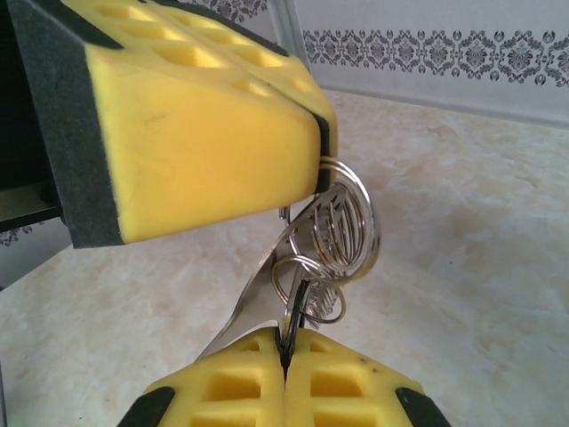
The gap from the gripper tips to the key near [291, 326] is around 8 mm.
